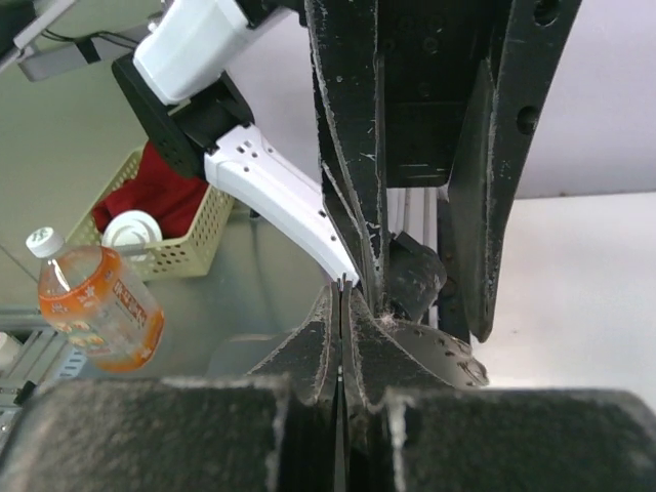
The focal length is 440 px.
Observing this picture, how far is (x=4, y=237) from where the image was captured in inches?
51.98

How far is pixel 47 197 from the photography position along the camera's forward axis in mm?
1203

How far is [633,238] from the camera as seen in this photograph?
544 mm

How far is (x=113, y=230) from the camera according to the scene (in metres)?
0.69

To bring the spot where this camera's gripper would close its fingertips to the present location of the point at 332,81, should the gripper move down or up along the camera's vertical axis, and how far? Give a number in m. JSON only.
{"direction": "up", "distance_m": 0.069}

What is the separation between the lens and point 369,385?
7.2 centimetres

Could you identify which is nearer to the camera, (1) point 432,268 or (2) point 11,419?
(1) point 432,268

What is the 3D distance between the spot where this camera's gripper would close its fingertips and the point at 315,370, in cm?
7.0

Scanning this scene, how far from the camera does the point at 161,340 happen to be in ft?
1.95

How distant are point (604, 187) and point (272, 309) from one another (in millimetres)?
534

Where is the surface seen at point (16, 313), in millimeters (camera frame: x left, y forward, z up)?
(466, 676, -101)

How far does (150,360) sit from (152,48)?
376 mm

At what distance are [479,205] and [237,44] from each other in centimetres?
22.9

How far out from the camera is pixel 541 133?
0.62 m

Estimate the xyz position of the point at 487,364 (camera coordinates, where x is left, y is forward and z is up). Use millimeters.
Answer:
(-173, 471, -128)

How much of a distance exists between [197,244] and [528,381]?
1.505 feet

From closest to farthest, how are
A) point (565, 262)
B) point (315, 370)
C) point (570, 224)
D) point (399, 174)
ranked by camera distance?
point (315, 370) < point (399, 174) < point (565, 262) < point (570, 224)

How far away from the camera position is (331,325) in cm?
10.6

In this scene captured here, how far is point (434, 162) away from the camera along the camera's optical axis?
194 millimetres

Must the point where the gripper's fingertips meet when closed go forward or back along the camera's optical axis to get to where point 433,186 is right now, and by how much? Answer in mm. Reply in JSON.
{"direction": "forward", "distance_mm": 56}

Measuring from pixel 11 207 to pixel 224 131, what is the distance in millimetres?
1125

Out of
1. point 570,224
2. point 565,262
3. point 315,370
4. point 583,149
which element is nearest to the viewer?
point 315,370

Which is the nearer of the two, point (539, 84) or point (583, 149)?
point (539, 84)

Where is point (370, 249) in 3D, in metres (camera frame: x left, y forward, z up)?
(-0.015, 0.156, -0.001)

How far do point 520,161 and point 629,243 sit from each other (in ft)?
1.65

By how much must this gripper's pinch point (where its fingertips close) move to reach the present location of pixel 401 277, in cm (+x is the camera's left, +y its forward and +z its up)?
(-6.3, 25.1, -1.2)

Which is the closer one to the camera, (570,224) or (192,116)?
(192,116)
